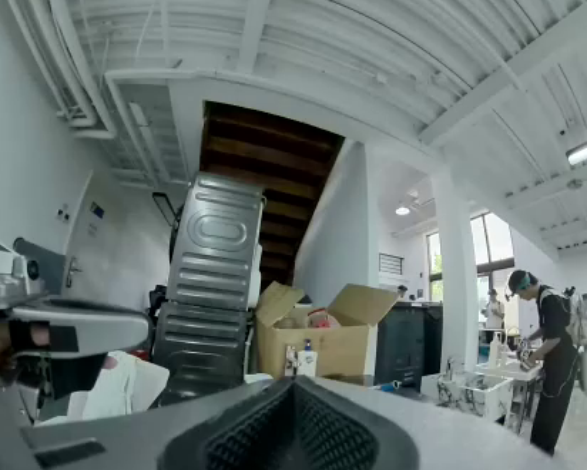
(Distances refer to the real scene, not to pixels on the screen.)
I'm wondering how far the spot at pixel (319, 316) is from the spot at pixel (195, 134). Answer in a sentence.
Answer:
Going straight from the spot at pixel (195, 134) to the spot at pixel (319, 316) covers 6.2 feet.
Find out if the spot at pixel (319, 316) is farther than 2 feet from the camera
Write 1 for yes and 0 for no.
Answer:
1
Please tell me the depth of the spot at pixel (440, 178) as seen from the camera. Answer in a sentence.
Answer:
The z-distance from the camera to the spot at pixel (440, 178) is 6.3 feet.
